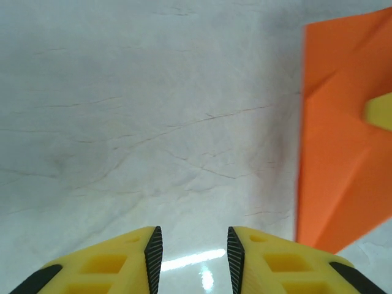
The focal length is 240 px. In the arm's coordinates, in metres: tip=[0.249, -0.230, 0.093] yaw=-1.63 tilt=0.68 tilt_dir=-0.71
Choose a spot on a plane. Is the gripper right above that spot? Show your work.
Plane: pixel (340, 153)
Where the gripper would land: (143, 208)
Gap right in the image ≈ 0.119 m
Gap up in the image ≈ 0.034 m
Image right, in the arm's axes = (cos(yaw), sin(yaw)) = (cos(-1.63), sin(-1.63)) = (-0.059, -0.998)
Image up, in the arm's axes = (-sin(yaw), cos(yaw)) = (0.998, -0.059)
Move = gap right · image right + gap up · image up = 0.119 · (-0.059, -0.998) + 0.034 · (0.998, -0.059) = (0.027, -0.121) m
New position = tip + move = (0.249, -0.230) + (0.027, -0.121) = (0.276, -0.351) m
Length of the move = √(0.027² + (-0.121)²) = 0.124 m
Lined up (within 0.02 m)? 0.124 ≥ 0.02, so no
